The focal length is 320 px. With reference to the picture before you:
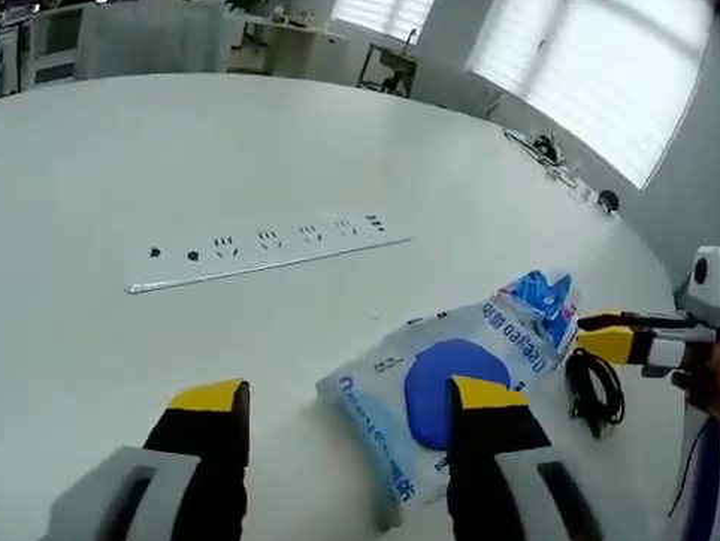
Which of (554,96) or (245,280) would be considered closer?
(245,280)

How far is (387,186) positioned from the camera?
16.89 inches

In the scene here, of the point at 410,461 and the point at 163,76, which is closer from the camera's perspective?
the point at 410,461

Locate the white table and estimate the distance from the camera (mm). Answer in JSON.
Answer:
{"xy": [84, 218], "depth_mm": 206}

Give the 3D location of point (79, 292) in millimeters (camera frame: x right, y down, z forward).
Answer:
(-209, 22, 166)

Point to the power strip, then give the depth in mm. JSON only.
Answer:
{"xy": [268, 253], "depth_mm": 267}

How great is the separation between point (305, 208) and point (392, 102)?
680 mm

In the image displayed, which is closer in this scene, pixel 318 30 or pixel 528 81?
pixel 528 81

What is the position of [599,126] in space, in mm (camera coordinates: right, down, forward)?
(1668, -938, 1525)

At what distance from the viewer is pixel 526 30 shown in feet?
5.437

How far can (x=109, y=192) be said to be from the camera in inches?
9.43

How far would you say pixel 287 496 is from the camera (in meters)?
0.142

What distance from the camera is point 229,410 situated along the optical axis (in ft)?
0.272

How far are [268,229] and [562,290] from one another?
14.19 inches

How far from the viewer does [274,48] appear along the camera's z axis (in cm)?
301.2

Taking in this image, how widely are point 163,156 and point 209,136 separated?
8.5 centimetres

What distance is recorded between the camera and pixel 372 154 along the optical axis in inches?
19.25

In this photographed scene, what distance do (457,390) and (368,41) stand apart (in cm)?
383.7

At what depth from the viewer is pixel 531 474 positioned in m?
0.055
